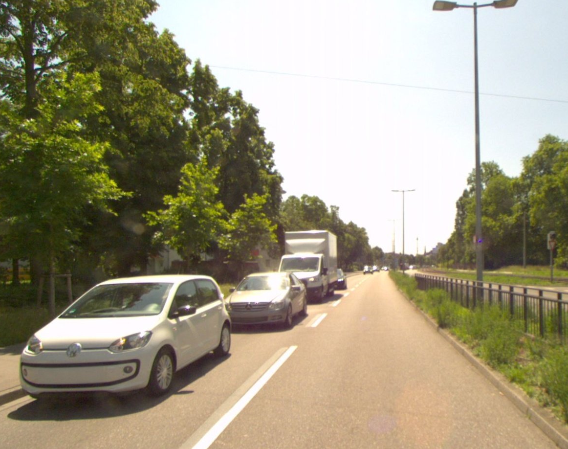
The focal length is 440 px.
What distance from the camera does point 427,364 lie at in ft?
22.5

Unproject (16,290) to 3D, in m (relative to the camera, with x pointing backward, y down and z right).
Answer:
(-16.73, 2.34, -8.87)

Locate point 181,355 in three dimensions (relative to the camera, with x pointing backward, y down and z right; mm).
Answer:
(-6191, 1798, -1339)

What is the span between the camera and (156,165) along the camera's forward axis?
2503 cm

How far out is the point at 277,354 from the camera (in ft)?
27.6

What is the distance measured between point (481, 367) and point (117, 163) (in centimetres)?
2150

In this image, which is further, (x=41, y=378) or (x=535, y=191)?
(x=535, y=191)

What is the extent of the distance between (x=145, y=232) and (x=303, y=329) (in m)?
16.0

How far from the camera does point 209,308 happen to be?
769 cm

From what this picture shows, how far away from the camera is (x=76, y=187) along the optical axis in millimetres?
11234

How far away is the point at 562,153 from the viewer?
217ft

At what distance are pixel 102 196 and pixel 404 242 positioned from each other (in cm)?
3419

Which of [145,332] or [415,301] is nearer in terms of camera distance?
[145,332]

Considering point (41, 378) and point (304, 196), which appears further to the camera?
point (304, 196)

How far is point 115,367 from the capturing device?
524 centimetres

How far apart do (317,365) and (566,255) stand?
7402cm

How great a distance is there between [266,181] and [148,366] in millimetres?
36240

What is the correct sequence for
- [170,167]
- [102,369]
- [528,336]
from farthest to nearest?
[170,167] > [528,336] > [102,369]

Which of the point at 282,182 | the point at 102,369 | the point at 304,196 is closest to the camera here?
the point at 102,369

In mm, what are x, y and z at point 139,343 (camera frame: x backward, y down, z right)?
(-5462, 1410, -1650)

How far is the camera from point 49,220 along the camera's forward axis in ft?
36.5

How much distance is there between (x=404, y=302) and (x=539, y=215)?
58895mm

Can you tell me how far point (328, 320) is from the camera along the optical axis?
13.3 meters
